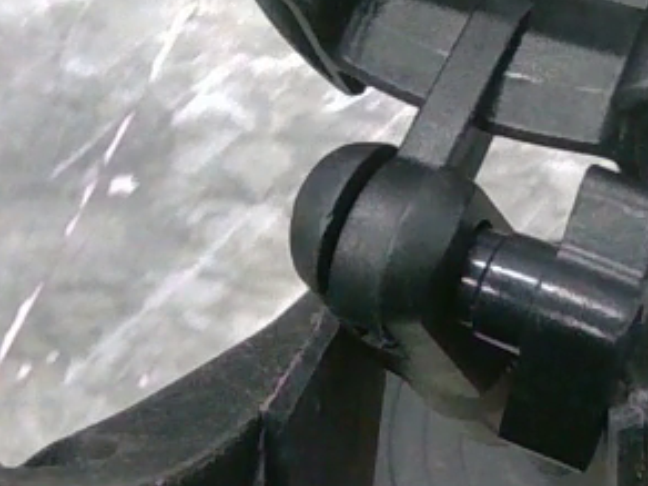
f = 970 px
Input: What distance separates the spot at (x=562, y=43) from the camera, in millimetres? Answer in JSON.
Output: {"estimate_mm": 99}
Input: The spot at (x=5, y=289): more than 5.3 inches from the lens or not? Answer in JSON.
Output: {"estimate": true}
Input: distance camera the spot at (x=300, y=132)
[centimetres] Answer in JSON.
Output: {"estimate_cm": 30.5}
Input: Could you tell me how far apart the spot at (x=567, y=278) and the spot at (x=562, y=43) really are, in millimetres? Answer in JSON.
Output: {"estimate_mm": 25}
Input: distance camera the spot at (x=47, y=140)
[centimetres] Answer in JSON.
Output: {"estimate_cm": 32.3}
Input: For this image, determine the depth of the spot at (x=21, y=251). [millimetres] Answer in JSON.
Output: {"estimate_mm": 317}
